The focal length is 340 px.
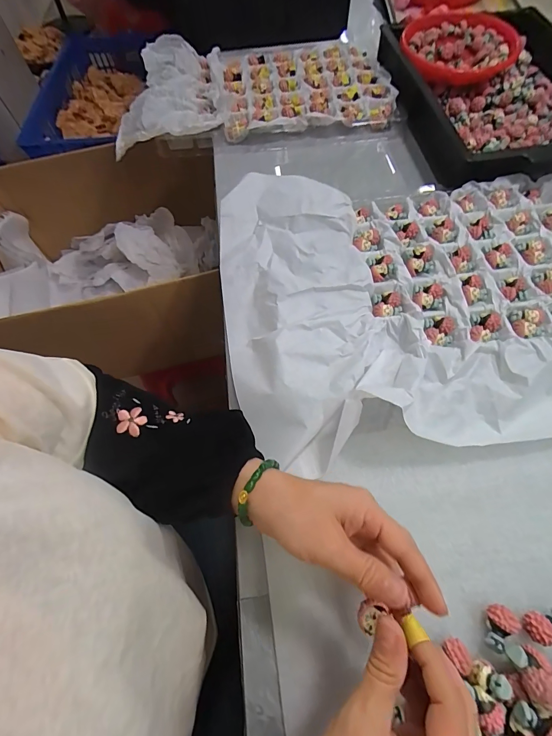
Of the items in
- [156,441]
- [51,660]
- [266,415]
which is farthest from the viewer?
[266,415]

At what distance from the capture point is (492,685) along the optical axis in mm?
224

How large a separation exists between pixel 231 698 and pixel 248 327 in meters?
0.402

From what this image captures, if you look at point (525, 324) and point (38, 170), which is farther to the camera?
point (38, 170)

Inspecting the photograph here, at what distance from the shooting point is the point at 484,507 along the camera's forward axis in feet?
0.980

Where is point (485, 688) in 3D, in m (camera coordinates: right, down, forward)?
(0.139, 0.212, 0.227)

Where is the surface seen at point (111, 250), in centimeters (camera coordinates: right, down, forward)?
(-34.6, -24.8, 72.1)

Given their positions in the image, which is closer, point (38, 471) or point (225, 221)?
point (38, 471)

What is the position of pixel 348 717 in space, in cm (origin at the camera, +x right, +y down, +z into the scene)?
(3.8, 18.2, 17.9)

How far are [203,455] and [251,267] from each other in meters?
0.224

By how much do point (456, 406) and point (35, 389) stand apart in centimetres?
33.9

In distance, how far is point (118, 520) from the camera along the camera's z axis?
0.705 ft

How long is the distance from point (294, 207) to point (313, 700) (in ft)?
1.532

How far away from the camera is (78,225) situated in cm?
80.3

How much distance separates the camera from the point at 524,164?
0.429 metres

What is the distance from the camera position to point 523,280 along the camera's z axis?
1.244 ft

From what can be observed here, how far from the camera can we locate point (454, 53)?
1.832 feet

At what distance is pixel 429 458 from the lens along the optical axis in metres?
0.316

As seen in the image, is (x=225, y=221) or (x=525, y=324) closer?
(x=525, y=324)

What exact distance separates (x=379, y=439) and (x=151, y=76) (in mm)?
750

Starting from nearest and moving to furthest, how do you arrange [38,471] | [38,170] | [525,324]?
[38,471] → [525,324] → [38,170]

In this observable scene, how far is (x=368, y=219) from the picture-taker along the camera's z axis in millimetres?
431

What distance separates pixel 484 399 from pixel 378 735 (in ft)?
0.844
